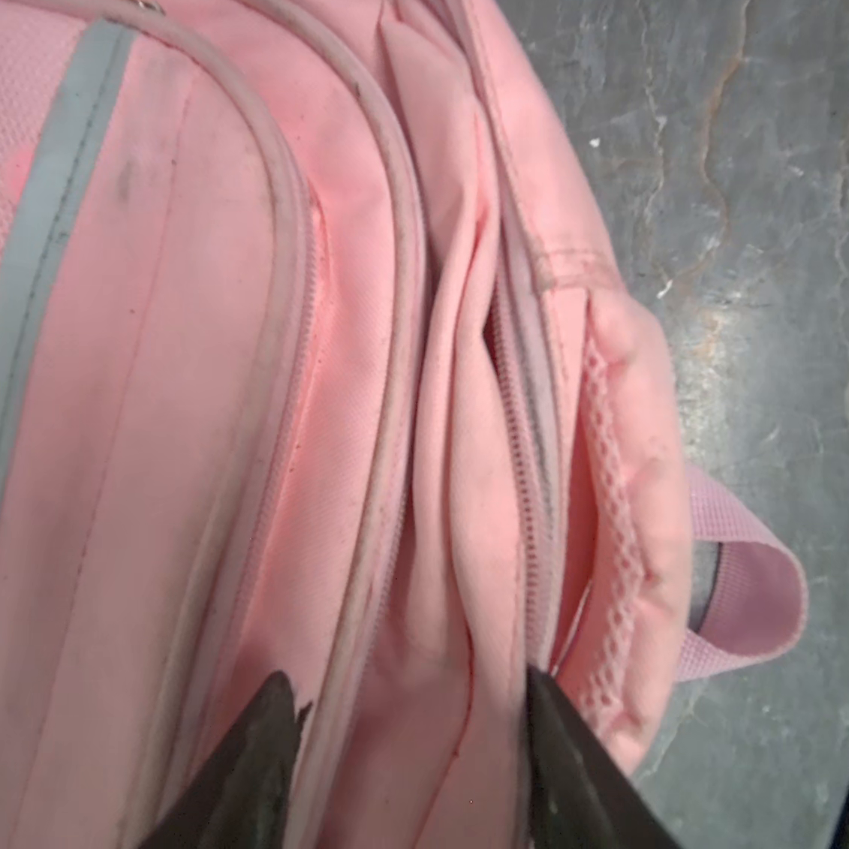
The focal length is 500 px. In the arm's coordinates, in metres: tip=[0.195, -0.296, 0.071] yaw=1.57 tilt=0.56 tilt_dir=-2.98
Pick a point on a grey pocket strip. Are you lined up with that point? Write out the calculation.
Grey pocket strip: at (72, 133)
Spot straight below the gripper: (426, 598)
Offset right in the image ≈ -0.077 m
Offset up in the image ≈ 0.111 m
Image right, in the arm's axes = (cos(yaw), sin(yaw)) = (cos(1.57), sin(1.57)) = (0.001, 1.000)
Image up, in the arm's axes = (-sin(yaw), cos(yaw)) = (-1.000, 0.001)
Move = offset right · image right + offset up · image up = -0.077 · (0.001, 1.000) + 0.111 · (-1.000, 0.001) = (-0.111, -0.077) m
Goal = tip + move = (0.195, -0.296) + (-0.111, -0.077) = (0.084, -0.373) m
Length of the move = √((-0.111)² + (-0.077)²) = 0.135 m
Lined up (within 0.02 m)? 0.135 ≥ 0.02, so no
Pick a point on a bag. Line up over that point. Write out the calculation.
Bag: at (182, 365)
Spot straight below the gripper: (426, 598)
Offset right in the image ≈ -0.049 m
Offset up in the image ≈ 0.060 m
Image right, in the arm's axes = (cos(yaw), sin(yaw)) = (cos(1.57), sin(1.57)) = (0.001, 1.000)
Image up, in the arm's axes = (-sin(yaw), cos(yaw)) = (-1.000, 0.001)
Move = offset right · image right + offset up · image up = -0.049 · (0.001, 1.000) + 0.060 · (-1.000, 0.001) = (-0.060, -0.049) m
Goal = tip + move = (0.195, -0.296) + (-0.060, -0.049) = (0.135, -0.345) m
Length of the move = √((-0.060)² + (-0.049)²) = 0.077 m
Already lined up (within 0.02 m)? 0.077 ≥ 0.02, so no
